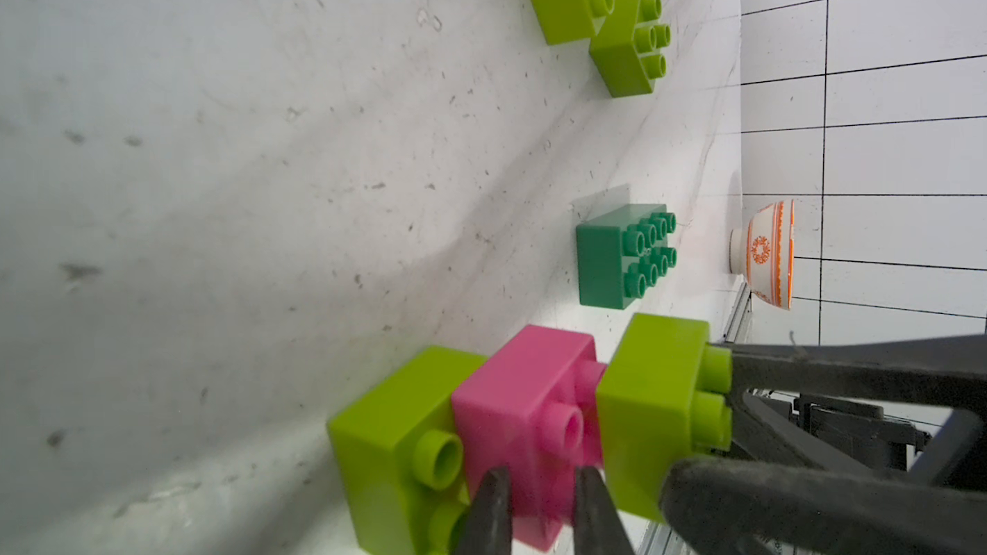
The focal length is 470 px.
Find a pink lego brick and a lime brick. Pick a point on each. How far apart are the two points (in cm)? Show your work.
Pink lego brick: at (526, 406), depth ≈ 9.0 cm
Lime brick: at (665, 418), depth ≈ 9.6 cm
Difference in the image plane ≈ 2.9 cm
Depth difference = 9.6 - 9.0 = 0.6 cm
Distance = sqrt(difference in the image plane^2 + depth difference^2) = sqrt(2.9^2 + 0.6^2) = 3.0 cm
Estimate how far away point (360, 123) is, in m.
0.098
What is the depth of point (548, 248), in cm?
17.0
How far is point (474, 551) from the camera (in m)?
0.071
